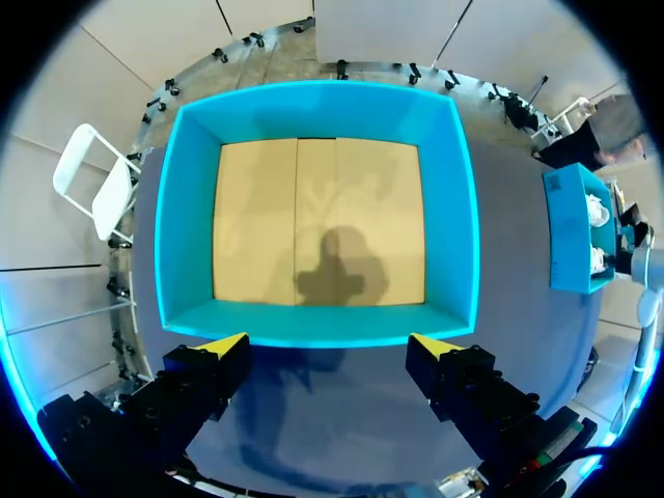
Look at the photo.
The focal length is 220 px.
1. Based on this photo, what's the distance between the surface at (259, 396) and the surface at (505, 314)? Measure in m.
My estimate is 0.531 m.
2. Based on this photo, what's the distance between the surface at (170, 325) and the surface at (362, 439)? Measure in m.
My estimate is 0.431 m.
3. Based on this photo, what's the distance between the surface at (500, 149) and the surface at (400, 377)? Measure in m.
My estimate is 0.533 m.
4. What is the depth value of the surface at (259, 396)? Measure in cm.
Close to 34.2 cm.
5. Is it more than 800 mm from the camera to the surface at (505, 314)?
nope
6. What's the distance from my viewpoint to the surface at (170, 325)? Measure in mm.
I'd estimate 203 mm.
